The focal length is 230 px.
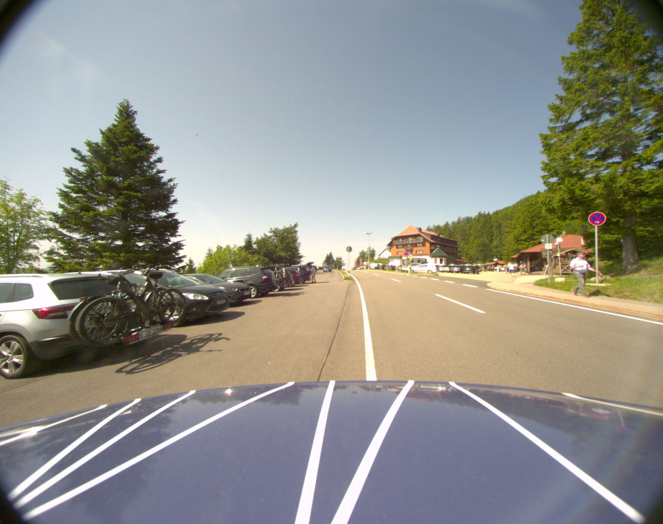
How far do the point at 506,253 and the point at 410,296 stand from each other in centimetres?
7885

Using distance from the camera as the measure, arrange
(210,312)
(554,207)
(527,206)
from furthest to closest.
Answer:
(527,206) → (554,207) → (210,312)

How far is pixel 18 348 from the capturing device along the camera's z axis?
334 centimetres

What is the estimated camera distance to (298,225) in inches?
1689

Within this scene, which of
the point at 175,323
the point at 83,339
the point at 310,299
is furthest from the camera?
the point at 310,299

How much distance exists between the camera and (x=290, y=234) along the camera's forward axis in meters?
42.2

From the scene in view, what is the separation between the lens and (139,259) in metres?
11.9

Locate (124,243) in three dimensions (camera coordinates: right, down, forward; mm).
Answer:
(-12049, -1185, 13438)

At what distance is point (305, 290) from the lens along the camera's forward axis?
49.8ft

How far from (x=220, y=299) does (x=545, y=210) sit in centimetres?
1949

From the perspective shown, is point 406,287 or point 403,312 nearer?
point 403,312

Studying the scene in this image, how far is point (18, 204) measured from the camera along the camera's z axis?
23.4 feet

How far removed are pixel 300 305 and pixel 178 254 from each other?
37.9ft

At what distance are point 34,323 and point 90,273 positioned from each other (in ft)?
32.3

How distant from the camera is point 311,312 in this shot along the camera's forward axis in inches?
323

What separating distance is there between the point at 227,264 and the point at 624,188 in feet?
122

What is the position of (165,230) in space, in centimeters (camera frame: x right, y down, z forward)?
(-1010, -206, 1409)

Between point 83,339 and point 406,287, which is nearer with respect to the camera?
point 83,339

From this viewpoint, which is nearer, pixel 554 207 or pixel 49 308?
pixel 49 308

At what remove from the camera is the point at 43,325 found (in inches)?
136

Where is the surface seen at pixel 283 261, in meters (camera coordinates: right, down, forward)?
(-8.71, -0.59, 40.64)

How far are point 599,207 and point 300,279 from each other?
18.4 m

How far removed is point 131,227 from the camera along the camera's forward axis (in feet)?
40.3
